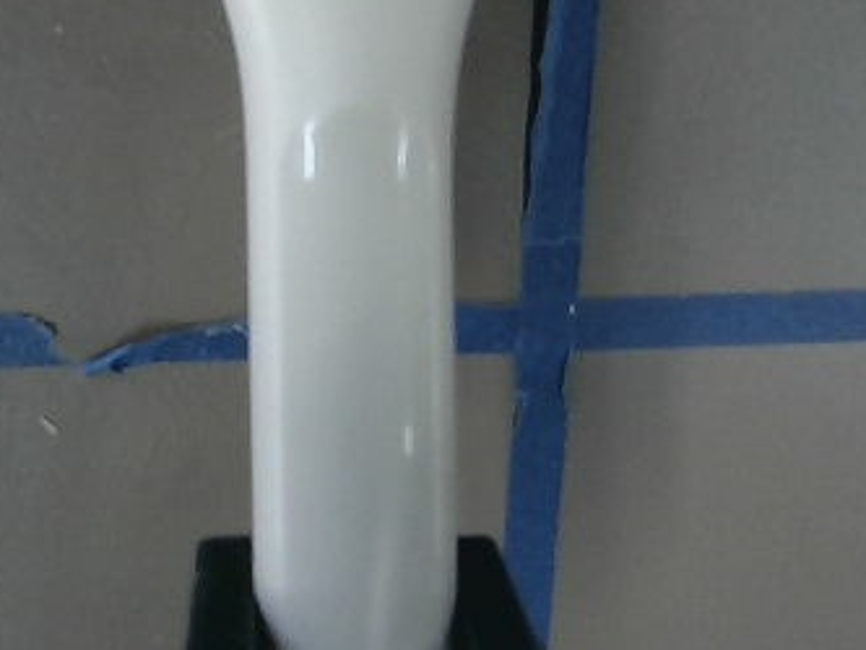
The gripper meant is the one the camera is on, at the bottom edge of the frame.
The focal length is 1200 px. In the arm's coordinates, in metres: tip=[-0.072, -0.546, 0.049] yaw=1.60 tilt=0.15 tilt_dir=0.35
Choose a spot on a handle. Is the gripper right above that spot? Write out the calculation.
Handle: pixel (357, 74)
Going straight down, the gripper lands at: (348, 621)
Offset right in the picture: about -0.001 m
Offset up in the picture: about 0.076 m
Picture right, in the arm's axes = (cos(yaw), sin(yaw)) = (cos(1.60), sin(1.60)) = (-0.029, 1.000)
Picture up, in the arm's axes = (-sin(yaw), cos(yaw)) = (-1.000, -0.029)
Move = offset right * picture right + offset up * picture up = -0.001 * (-0.029, 1.000) + 0.076 * (-1.000, -0.029) = (-0.076, -0.003) m
New position = tip + move = (-0.072, -0.546) + (-0.076, -0.003) = (-0.148, -0.549) m
Distance to move = sqrt((-0.076)^2 + (-0.003)^2) = 0.076 m
Lined up (within 0.02 m)? 0.076 >= 0.02, so no
